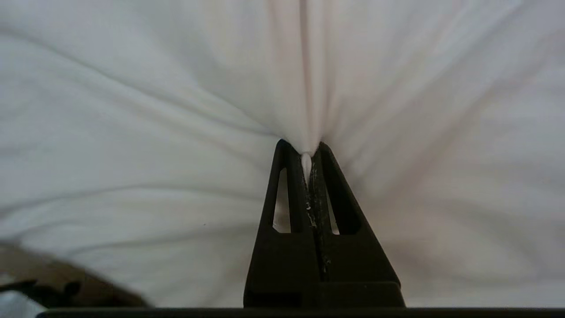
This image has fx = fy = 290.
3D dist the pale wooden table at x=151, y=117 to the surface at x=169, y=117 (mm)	Not in the image.
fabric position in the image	x=176, y=110
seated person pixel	Seated person not found.
